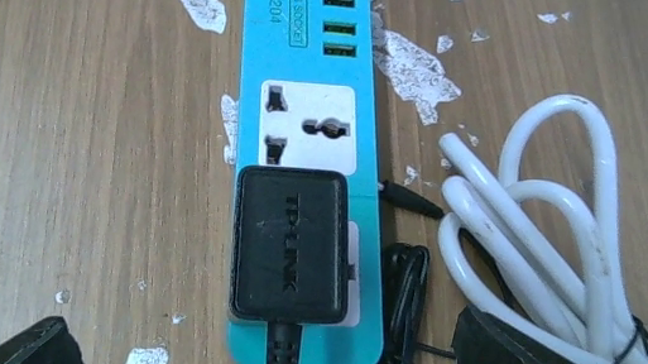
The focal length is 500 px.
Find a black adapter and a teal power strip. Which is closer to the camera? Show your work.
Black adapter: pixel (291, 225), depth ≈ 11.2 cm
Teal power strip: pixel (307, 103), depth ≈ 17.5 cm
Compare the depths: 11.2 < 17.5
Closer to the camera: black adapter
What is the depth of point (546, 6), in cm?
23.9
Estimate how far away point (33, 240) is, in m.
0.180
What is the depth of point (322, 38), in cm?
18.4
